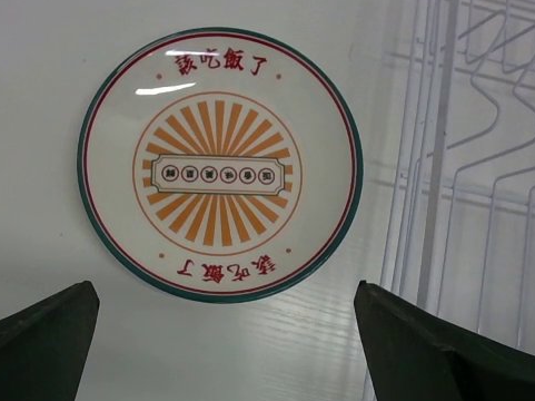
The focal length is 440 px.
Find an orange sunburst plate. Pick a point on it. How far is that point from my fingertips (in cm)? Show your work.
Where the fingertips would meet: pixel (223, 292), depth ≈ 14.9 cm
Orange sunburst plate: pixel (219, 164), depth ≈ 32.0 cm
Ahead = object depth - fingertip depth = 32.0 - 14.9 = 17.1 cm
Right of the fingertips ≈ -1.1 cm
Down from the fingertips ≈ -7.3 cm
Total distance = √(ahead² + right² + down²) = √(17.1² + (-1.1)² + (-7.3)²) = 18.6 cm
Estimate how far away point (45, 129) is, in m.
0.316
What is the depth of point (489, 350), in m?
0.087
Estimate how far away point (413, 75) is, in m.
0.353
